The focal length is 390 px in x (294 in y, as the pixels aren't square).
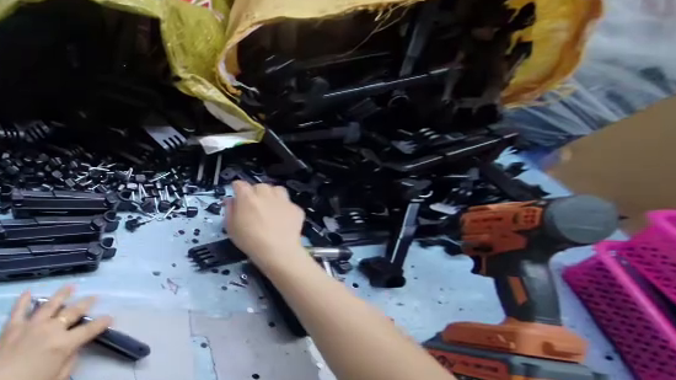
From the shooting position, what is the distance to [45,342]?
25.0 centimetres

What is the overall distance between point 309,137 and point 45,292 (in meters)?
0.449

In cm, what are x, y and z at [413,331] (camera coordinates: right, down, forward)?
(9.0, 22.3, 57.7)

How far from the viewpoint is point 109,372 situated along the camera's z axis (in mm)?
327

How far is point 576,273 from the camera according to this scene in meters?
0.799

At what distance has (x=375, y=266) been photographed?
603 millimetres

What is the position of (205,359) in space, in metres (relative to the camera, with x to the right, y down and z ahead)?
(-0.106, 0.234, 0.401)

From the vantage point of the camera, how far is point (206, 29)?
53.3 centimetres

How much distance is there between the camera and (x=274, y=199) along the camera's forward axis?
1.552 ft

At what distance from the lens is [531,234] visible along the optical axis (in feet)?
1.749

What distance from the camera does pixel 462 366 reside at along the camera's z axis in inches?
19.38

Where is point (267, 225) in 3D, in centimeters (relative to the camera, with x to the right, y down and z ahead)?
(-5.4, 4.3, 43.6)

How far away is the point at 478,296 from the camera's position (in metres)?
0.696
